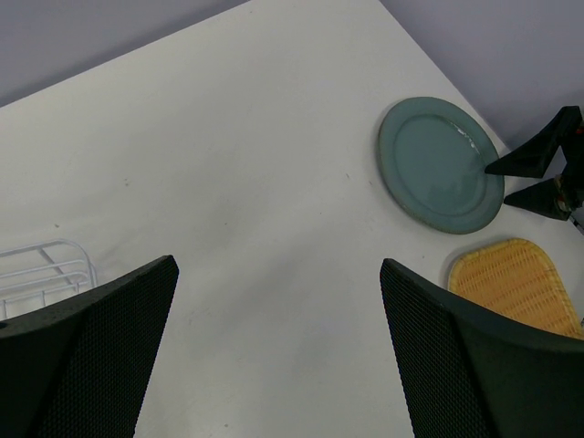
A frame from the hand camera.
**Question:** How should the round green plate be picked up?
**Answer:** Grip it gently by the rim and keep it level while lifting.

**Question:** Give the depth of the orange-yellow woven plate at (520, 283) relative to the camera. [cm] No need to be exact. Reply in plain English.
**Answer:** The camera is 51 centimeters from the orange-yellow woven plate at (520, 283).

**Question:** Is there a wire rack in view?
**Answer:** Yes, part of a white wire rack is visible at the left edge.

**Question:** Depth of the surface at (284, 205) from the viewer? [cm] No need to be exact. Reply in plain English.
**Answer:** It's about 45 centimeters away.

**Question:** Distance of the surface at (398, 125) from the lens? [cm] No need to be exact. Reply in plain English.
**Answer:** The surface at (398, 125) sits about 52 centimeters away.

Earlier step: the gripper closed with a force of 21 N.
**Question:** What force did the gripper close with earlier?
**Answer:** The gripper closed with a force of 21 N.

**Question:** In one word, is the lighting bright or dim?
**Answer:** Dim

